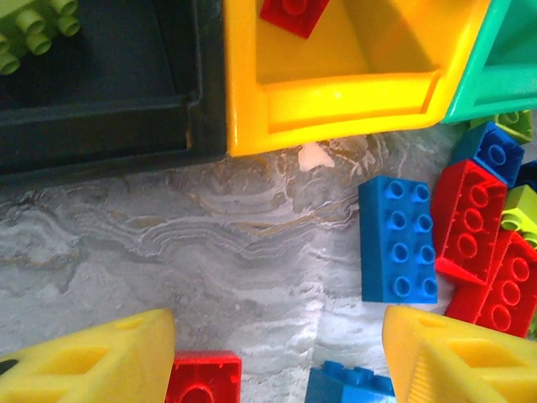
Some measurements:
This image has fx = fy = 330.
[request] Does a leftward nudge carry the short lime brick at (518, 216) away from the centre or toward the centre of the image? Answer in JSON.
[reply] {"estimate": "toward the centre"}
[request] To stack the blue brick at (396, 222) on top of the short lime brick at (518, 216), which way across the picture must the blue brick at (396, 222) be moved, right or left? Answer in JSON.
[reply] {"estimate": "right"}
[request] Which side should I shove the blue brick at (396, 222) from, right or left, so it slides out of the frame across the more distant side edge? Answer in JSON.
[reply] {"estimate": "right"}
